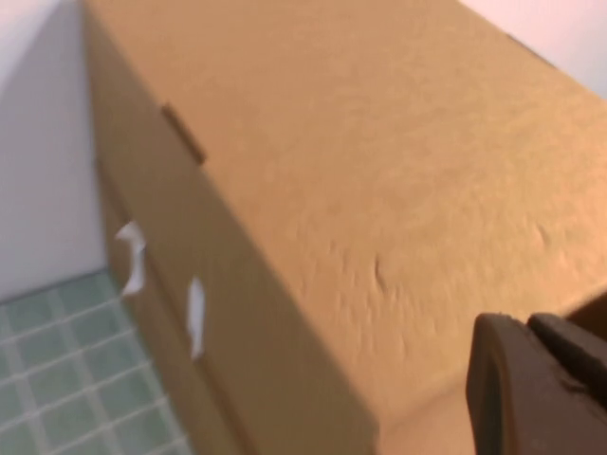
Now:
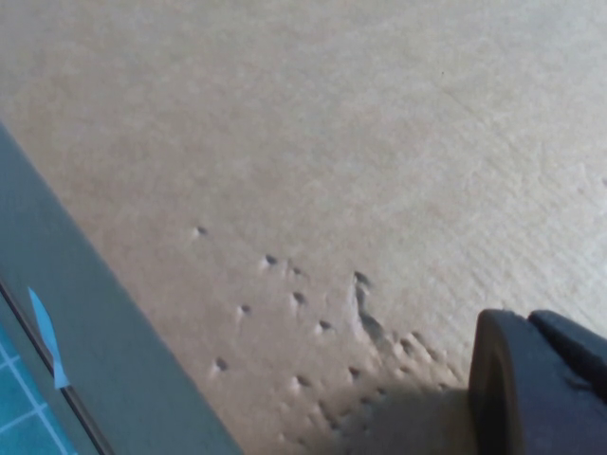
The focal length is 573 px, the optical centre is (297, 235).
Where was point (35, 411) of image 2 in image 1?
[156, 406]
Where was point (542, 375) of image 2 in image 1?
on the gripper
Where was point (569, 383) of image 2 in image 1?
on the gripper
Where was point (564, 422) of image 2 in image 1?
on the gripper
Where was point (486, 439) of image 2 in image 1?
on the gripper
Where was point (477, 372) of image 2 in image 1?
on the gripper
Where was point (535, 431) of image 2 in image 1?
on the gripper
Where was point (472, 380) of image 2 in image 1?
on the gripper
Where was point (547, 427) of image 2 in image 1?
on the gripper
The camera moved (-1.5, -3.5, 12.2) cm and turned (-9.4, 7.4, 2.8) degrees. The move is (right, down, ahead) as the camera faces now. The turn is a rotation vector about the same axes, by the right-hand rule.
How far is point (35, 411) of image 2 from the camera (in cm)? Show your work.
Same point in image 1: (156, 406)
Lens distortion: small
Corrected for the turn = (156, 406) rotated by (9.4, -7.4, -2.8) degrees = (88, 321)
Parallax in y = 321 - 411 = -90 px
Pixels from centre = 321 - 235 = 86 px
Depth = (focal length * move down - pixels from centre * move ahead) / parallax = (573 * (-3.5) - 86 * 12.2) / (-90) = (-2005.5 - 1049.2) / (-90) = -3054.7 / (-90) = 33.9 cm
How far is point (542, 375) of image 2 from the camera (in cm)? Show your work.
Same point in image 1: it moves with the camera, so can't triangulate
Depth ~ 8.9 cm
